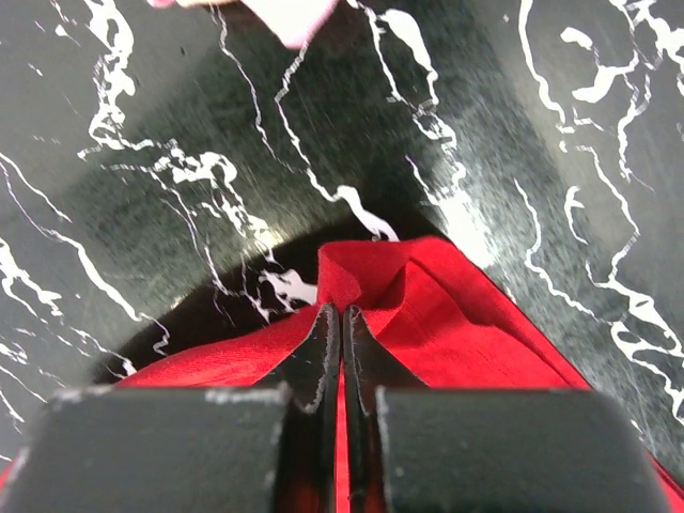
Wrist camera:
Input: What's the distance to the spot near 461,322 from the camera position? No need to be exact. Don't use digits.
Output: Twenty centimetres.
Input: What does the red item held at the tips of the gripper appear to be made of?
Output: The red item appears to be made of fabric.
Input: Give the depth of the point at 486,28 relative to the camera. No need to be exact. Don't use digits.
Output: Sixteen centimetres.
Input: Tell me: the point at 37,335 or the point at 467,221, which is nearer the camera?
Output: The point at 467,221.
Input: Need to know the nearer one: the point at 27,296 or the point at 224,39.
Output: The point at 224,39.
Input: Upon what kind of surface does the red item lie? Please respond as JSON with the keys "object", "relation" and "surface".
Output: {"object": "red item", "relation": "on", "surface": "dark surface with white veins"}
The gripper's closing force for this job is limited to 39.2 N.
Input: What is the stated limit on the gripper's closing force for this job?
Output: The closing force is limited to 39.2 N.
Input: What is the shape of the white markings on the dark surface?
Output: The white markings are irregular, branching, wavy lines.
